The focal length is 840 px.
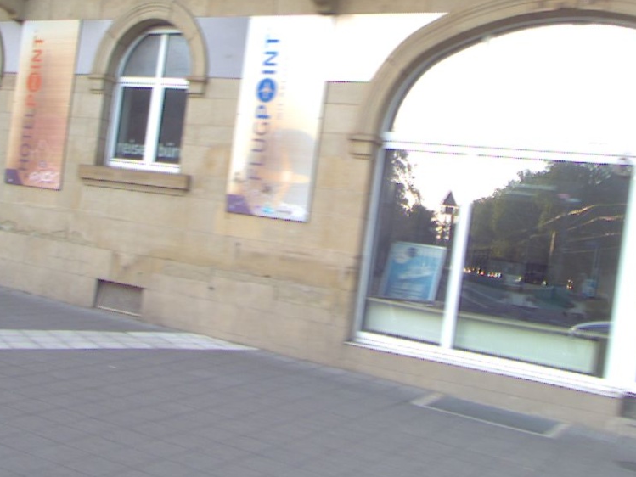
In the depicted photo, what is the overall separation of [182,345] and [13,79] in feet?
16.7

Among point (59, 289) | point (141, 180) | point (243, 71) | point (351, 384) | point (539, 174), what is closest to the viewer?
point (351, 384)

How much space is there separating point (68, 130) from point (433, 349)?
566 cm

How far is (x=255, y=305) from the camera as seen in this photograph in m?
9.48

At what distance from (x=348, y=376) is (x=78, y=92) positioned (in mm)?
5361

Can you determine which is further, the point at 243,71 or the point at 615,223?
the point at 615,223

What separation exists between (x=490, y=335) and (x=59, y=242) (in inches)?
228

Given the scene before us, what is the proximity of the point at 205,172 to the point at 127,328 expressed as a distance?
201 centimetres

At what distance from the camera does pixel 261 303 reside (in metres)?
9.46

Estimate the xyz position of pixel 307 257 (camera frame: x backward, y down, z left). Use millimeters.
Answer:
(-9199, 204, 125)

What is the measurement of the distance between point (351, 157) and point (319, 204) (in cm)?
60

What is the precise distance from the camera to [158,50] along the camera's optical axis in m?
10.8

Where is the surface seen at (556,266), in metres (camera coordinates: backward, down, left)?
(-13.46, 0.43, -3.74)

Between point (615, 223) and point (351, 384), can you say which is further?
point (615, 223)

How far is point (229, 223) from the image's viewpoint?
9.73 m

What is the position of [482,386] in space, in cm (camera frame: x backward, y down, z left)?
(-821, 138, -158)

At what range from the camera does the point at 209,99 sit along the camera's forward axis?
32.8 feet

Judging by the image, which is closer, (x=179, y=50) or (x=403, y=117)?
(x=403, y=117)

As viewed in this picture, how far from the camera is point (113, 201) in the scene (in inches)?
417

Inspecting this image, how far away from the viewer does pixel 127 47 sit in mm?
10943

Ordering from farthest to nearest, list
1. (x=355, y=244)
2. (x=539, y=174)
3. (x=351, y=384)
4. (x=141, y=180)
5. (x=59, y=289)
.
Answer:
(x=539, y=174), (x=59, y=289), (x=141, y=180), (x=355, y=244), (x=351, y=384)

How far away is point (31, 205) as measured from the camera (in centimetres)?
1133

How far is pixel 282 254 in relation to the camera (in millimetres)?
9355
